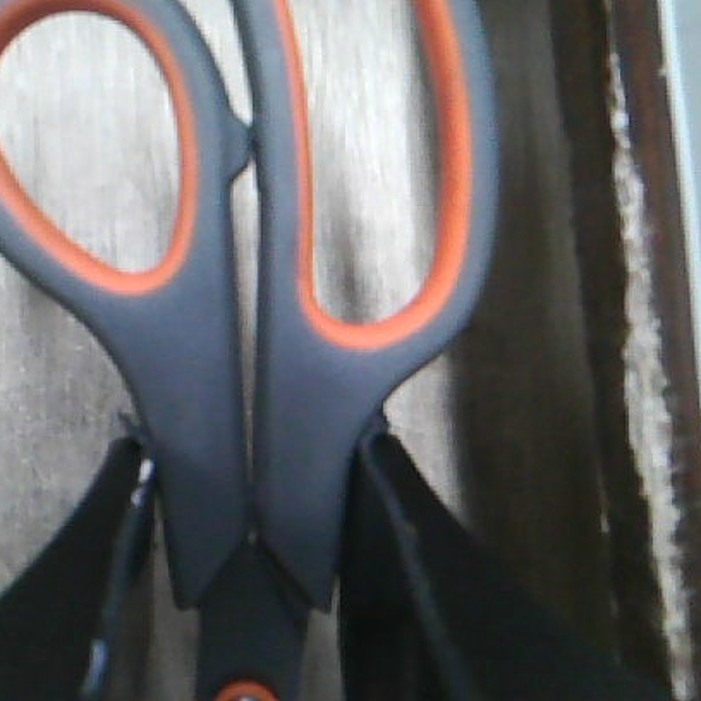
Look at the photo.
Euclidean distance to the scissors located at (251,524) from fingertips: 17 millimeters
